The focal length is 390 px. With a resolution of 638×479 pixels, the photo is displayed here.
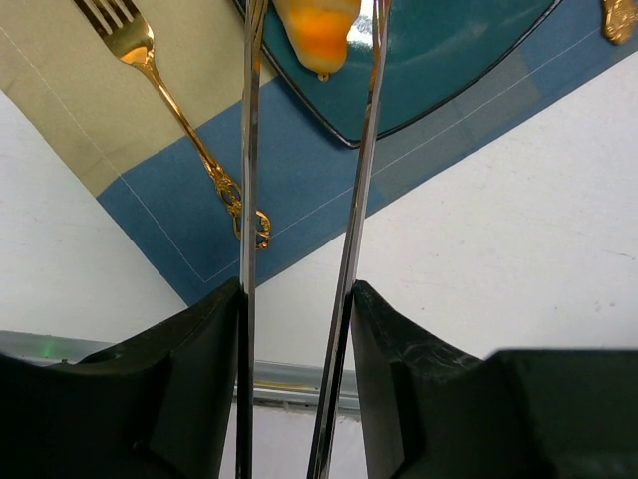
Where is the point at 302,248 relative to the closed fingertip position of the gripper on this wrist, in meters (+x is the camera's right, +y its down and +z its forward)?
(-0.001, -0.013, 0.142)

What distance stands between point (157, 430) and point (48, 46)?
238mm

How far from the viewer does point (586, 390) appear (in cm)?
3.1

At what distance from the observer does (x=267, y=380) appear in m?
0.33

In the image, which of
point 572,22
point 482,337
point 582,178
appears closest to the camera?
point 572,22

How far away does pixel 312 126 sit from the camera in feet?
0.85

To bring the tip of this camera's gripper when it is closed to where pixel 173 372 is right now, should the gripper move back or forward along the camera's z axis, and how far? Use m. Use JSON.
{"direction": "back", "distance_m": 0.073}

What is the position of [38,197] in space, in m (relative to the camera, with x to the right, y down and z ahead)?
(-0.172, -0.029, 0.244)

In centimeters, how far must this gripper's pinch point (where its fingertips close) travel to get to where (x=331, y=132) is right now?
13.3

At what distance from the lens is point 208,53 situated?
23.3 cm

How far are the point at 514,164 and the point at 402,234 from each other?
10.4cm

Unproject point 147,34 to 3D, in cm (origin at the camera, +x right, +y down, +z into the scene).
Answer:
(-9.5, -12.0, 22.4)

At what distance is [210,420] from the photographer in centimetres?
10.3

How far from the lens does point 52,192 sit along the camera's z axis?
0.24 metres

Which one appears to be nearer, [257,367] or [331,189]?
[331,189]

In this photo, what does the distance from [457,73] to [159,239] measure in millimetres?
225

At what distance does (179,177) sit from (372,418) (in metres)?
0.21

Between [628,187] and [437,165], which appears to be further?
[628,187]

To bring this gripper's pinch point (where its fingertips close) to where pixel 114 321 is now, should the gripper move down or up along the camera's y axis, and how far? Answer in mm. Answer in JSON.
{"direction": "down", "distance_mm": 41}

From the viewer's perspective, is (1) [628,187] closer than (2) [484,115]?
No

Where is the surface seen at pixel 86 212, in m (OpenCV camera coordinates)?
(-0.147, -0.020, 0.253)

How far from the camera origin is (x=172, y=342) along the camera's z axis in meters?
0.09

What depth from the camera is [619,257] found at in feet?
1.18

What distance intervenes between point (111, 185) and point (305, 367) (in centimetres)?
20.6

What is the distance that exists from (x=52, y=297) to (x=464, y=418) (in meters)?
0.30

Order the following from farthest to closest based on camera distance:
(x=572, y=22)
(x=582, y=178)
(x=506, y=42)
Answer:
(x=582, y=178) → (x=572, y=22) → (x=506, y=42)

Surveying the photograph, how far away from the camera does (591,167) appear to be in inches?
12.56
